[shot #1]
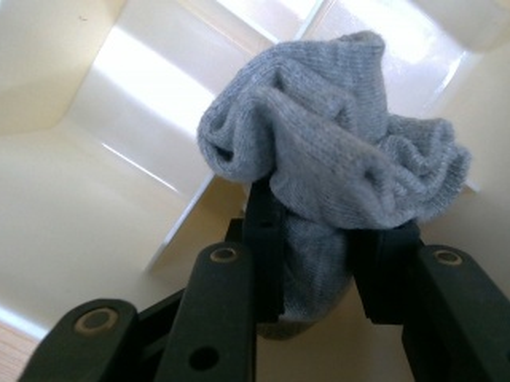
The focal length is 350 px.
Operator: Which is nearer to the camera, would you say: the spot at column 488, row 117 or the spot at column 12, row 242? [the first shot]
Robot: spot at column 12, row 242
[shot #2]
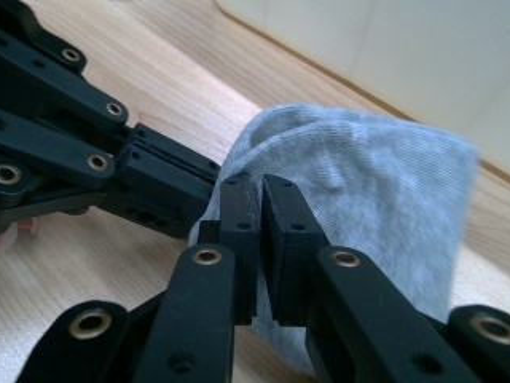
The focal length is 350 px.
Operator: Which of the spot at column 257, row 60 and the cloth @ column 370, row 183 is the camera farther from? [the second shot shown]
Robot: spot at column 257, row 60
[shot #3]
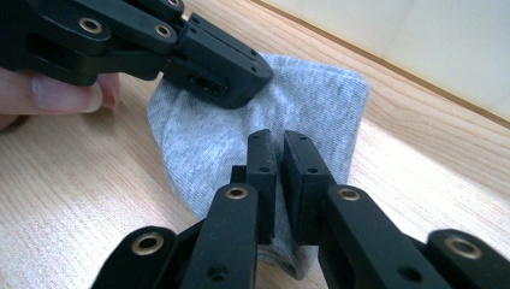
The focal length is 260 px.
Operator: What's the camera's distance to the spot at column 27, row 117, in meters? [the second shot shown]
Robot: 0.096
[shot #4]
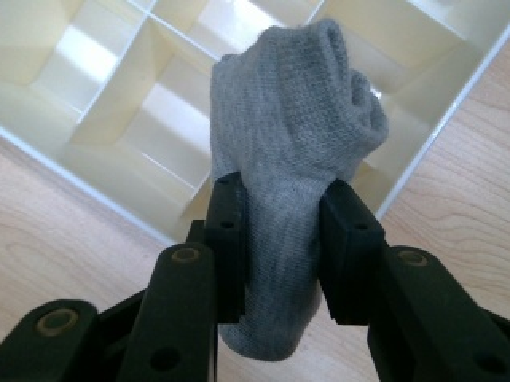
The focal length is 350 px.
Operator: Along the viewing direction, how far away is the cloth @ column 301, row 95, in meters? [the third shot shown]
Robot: 0.094
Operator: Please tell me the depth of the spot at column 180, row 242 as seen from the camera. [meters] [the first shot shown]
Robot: 0.106
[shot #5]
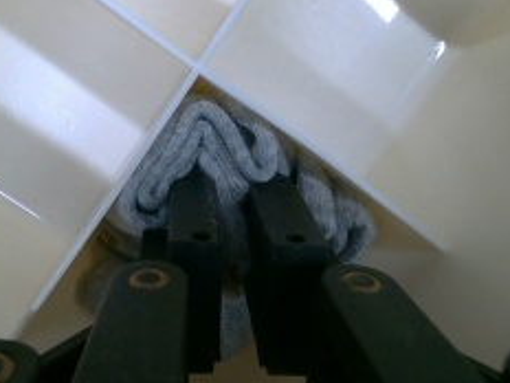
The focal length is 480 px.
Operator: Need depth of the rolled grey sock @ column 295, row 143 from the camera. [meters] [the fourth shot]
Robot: 0.080
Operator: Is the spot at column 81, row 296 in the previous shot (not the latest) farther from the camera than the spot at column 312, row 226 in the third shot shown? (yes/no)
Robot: yes
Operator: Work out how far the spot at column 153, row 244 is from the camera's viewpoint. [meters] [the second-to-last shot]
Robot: 0.197
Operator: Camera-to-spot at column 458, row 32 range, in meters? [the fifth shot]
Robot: 0.134
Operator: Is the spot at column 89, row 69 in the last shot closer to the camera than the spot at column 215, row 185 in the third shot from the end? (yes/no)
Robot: no
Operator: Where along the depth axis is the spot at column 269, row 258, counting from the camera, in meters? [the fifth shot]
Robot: 0.077
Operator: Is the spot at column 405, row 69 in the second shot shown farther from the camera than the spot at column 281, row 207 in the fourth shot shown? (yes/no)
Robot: yes
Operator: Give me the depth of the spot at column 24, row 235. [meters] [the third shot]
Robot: 0.104
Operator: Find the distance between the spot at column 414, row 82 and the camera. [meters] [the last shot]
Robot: 0.136
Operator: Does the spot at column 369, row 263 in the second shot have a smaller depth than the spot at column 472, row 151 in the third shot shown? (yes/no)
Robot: yes
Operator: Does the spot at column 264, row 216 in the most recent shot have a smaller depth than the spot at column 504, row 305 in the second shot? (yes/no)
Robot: yes
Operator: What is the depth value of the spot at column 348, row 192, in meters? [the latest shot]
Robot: 0.099
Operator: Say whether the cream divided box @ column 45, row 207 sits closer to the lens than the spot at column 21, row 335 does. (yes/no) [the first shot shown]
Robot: yes
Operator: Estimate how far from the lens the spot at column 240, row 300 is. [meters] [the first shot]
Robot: 0.059
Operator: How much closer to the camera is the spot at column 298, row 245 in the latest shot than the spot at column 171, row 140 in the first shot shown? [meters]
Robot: 0.055
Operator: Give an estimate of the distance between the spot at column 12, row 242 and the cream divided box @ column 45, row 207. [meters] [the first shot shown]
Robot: 0.018
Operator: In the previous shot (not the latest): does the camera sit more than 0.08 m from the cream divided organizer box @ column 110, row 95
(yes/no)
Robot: yes
